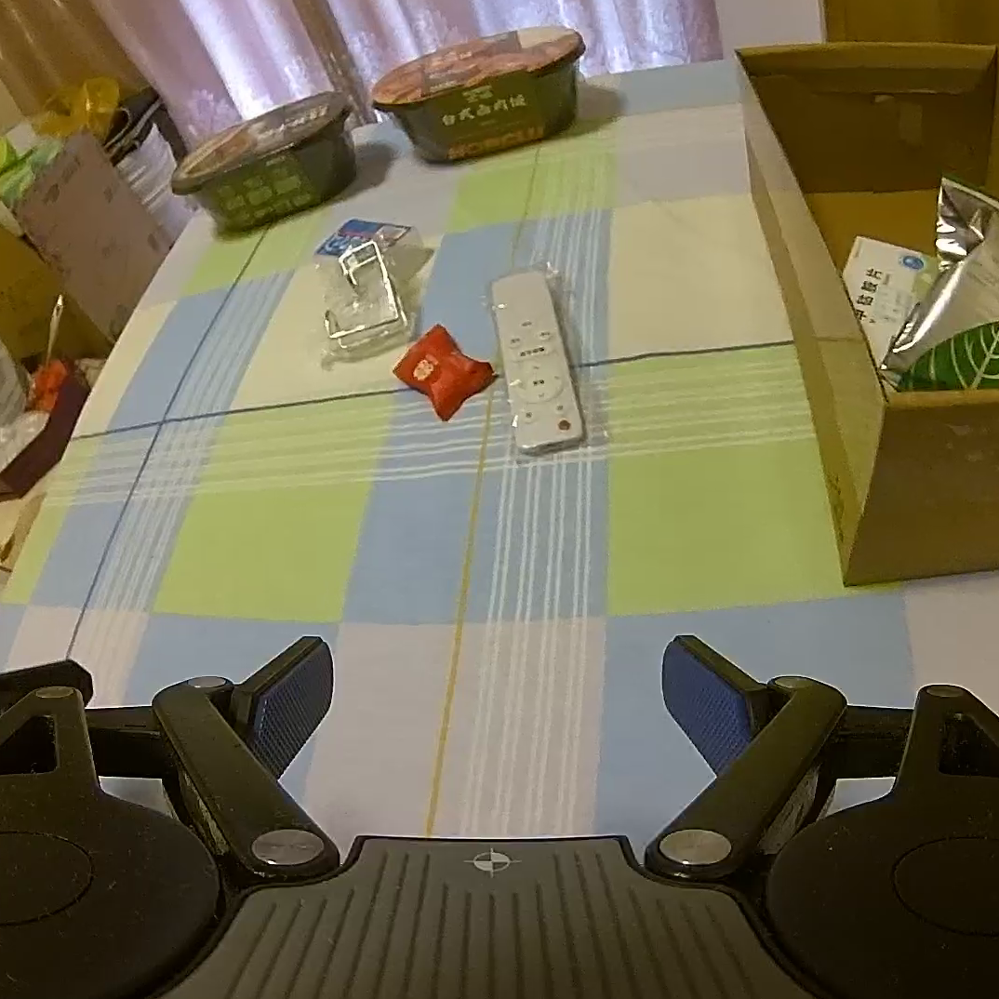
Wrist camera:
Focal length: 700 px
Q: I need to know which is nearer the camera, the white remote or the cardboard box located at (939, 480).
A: the cardboard box
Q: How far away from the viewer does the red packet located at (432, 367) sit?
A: 18 inches
